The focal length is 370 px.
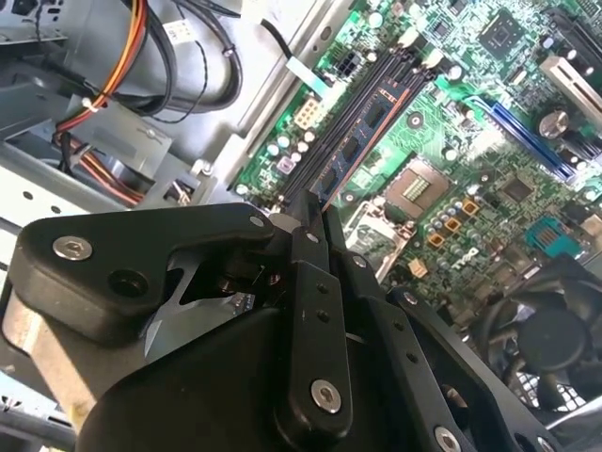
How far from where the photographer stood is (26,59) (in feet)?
0.678

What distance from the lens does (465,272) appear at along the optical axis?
332 mm

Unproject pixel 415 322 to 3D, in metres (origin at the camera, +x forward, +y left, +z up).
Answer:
(0.105, -0.033, -0.027)

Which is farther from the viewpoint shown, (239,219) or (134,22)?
(134,22)

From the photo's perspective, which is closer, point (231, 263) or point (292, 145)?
point (231, 263)

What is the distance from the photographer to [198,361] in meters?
0.066

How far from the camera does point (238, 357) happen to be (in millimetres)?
71

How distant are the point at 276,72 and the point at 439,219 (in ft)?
0.563

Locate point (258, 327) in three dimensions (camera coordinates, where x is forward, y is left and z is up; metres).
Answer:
(0.080, 0.009, -0.022)

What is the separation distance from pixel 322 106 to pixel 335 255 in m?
0.155

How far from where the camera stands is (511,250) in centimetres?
31.7

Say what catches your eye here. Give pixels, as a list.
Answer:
- ram [362, 127]

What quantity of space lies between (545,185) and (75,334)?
0.327 meters

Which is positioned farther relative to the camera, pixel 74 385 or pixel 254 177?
pixel 254 177

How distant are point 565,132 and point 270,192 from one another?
0.722 ft

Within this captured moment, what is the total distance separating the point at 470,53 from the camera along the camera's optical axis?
0.243 meters

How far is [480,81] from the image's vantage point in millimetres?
251

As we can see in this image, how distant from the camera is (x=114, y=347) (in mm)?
67
